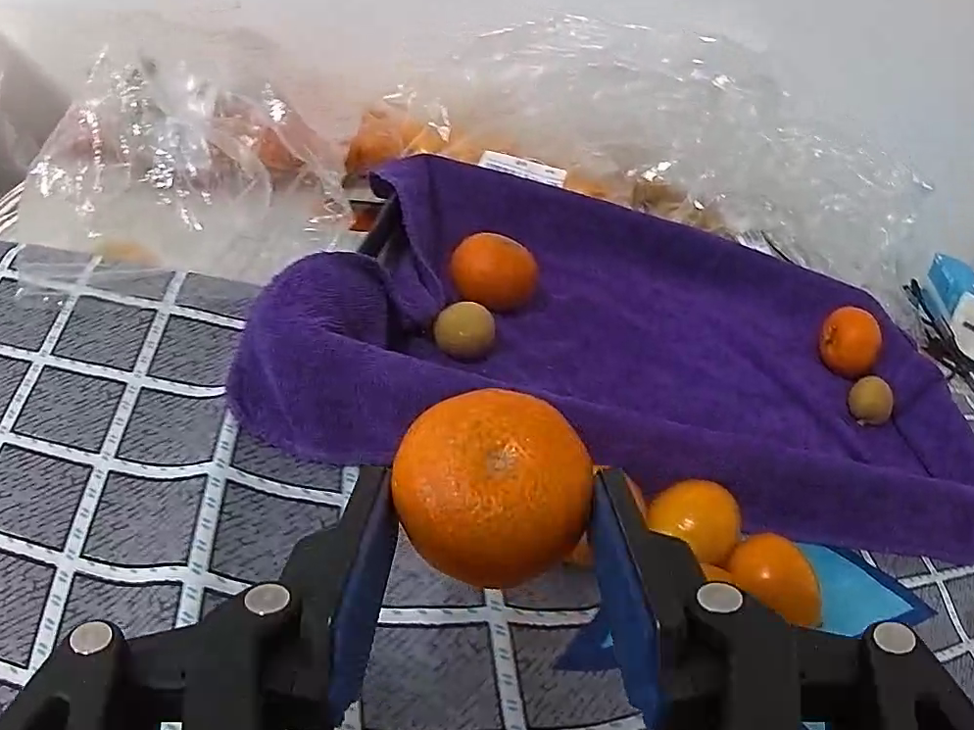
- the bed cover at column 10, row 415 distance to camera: 6.2 inches
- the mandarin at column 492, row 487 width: 1.5 inches
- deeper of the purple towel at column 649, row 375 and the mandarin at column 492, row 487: the purple towel
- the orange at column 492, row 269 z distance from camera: 10.6 inches
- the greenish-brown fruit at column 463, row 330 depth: 9.3 inches
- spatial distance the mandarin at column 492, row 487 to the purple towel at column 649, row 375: 7.2 inches
